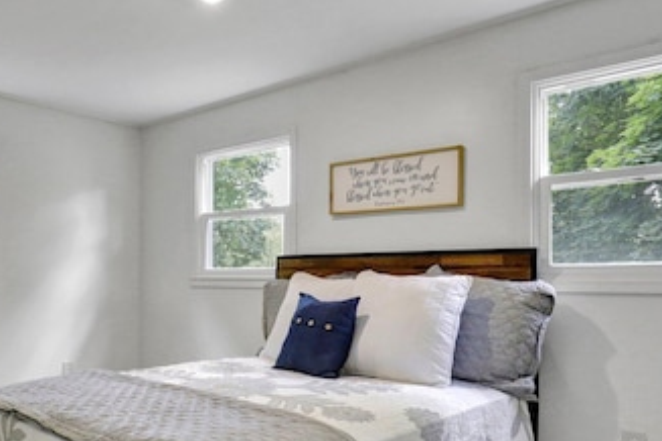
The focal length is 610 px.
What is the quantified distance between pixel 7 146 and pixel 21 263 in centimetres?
83

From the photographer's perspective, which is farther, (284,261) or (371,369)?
(284,261)

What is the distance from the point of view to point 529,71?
313cm

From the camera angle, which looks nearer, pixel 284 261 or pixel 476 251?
pixel 476 251

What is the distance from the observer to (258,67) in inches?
146

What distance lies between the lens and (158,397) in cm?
212

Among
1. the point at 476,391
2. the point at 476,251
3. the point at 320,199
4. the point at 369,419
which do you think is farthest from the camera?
the point at 320,199

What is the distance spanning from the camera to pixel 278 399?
7.16 feet

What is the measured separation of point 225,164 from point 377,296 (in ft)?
6.75

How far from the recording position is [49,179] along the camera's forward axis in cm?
422

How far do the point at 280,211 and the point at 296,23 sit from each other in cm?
132

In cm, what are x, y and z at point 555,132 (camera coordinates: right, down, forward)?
(103, -40, 312)

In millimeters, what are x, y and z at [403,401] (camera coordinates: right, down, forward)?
(253, 662, 2231)

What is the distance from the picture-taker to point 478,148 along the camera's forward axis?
326 cm

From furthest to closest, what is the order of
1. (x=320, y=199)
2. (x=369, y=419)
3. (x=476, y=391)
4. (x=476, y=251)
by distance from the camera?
(x=320, y=199)
(x=476, y=251)
(x=476, y=391)
(x=369, y=419)

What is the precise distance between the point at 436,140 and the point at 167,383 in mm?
1921

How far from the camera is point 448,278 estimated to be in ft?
9.40

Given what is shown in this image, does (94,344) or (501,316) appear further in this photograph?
(94,344)

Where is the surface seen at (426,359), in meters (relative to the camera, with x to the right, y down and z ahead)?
(0.38, 0.59, 2.60)

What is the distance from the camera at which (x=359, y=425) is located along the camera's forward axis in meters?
1.94

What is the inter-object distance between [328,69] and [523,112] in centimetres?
119

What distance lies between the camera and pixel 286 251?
13.0ft

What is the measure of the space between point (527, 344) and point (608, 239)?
638 mm
